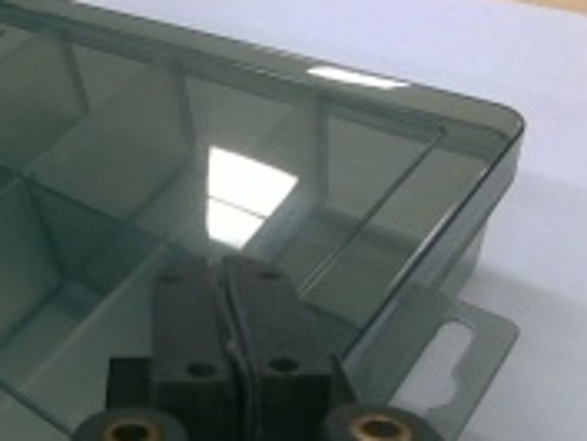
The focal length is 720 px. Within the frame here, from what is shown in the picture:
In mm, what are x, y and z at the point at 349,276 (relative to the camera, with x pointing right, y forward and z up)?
(10, 147, -11)

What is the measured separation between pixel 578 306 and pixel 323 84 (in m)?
0.08

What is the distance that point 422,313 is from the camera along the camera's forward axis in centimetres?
14.7

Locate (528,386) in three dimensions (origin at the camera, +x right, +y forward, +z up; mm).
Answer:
(53, 176, -38)

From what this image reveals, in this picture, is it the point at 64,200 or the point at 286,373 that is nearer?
the point at 286,373

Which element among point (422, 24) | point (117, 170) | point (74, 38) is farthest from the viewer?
point (422, 24)

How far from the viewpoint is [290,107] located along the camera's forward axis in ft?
0.66

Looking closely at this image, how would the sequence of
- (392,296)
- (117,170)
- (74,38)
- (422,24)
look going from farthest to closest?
(422,24) → (74,38) → (117,170) → (392,296)

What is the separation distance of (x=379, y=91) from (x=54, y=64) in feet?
0.36

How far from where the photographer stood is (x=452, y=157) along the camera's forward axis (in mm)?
182

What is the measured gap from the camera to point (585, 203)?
218mm

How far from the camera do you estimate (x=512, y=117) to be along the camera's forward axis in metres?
0.18

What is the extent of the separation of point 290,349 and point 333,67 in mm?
129

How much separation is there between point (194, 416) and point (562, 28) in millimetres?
249

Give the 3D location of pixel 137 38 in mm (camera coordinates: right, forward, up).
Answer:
(-48, 221, 56)

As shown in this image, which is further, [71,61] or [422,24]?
[422,24]

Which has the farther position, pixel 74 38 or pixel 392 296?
pixel 74 38

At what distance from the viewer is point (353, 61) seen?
278 mm

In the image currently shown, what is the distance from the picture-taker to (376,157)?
0.608ft

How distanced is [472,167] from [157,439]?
128 millimetres

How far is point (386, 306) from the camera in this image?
0.14m

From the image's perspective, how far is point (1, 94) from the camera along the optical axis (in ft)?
0.71

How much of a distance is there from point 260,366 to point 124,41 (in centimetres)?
17.0
